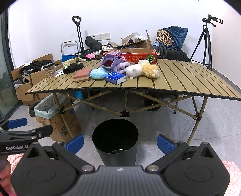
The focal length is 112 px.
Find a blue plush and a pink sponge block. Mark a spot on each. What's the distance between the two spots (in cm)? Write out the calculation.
Blue plush: at (98, 73), depth ≈ 45.0 cm
Pink sponge block: at (82, 74), depth ≈ 45.9 cm
Offset in the image plane ≈ 7.3 cm
Depth offset = 45.9 − 45.0 = 0.9 cm
Distance = √(offset in the image plane² + depth offset²) = √(7.3² + 0.9²) = 7.4 cm
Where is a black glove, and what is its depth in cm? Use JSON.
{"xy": [72, 68], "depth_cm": 62.6}
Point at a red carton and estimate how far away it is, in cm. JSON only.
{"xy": [140, 56], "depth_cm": 62.1}
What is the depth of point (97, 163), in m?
0.665
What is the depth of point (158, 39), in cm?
105.3
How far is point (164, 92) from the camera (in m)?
0.365
